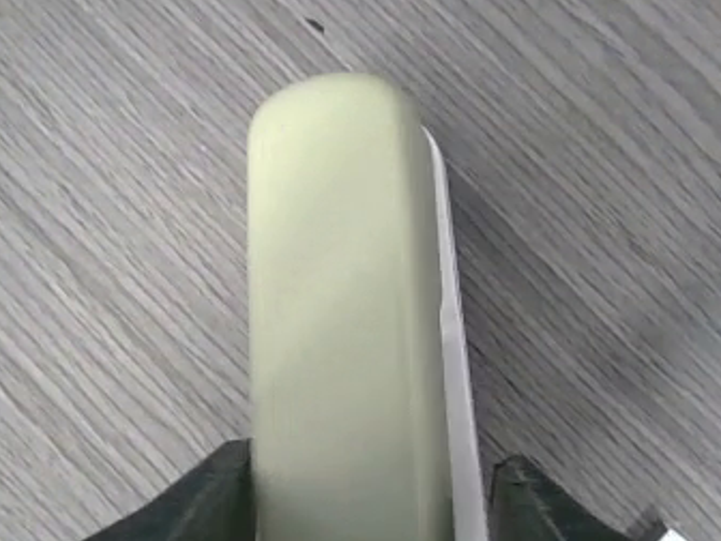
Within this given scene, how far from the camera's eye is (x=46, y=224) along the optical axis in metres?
0.18

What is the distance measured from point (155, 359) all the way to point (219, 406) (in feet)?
0.06

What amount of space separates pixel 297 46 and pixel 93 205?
0.178 ft

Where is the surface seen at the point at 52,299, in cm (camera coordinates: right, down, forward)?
(-6.6, 0.7, 18.3)

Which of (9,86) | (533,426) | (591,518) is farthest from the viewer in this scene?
(9,86)

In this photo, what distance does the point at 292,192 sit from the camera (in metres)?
0.13

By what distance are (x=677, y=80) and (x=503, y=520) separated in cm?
9.2

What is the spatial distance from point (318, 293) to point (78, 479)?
0.09m

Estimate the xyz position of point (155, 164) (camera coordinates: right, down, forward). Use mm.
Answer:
(-43, -22, 180)

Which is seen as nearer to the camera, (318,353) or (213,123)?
(318,353)

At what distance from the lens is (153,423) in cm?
17.9

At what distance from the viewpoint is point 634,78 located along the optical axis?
16.5 centimetres

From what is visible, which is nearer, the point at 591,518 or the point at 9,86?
the point at 591,518

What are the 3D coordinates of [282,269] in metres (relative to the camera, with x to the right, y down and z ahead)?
(-0.012, 0.000, 0.131)

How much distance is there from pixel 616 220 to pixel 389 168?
5.7 centimetres

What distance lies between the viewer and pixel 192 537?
3.83 inches

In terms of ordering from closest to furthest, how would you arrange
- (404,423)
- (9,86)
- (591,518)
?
(591,518) < (404,423) < (9,86)

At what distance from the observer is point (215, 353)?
0.581ft

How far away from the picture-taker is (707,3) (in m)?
0.16

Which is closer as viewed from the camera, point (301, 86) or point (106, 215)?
point (301, 86)

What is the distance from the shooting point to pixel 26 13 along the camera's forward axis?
7.32 inches

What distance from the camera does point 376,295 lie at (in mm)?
127
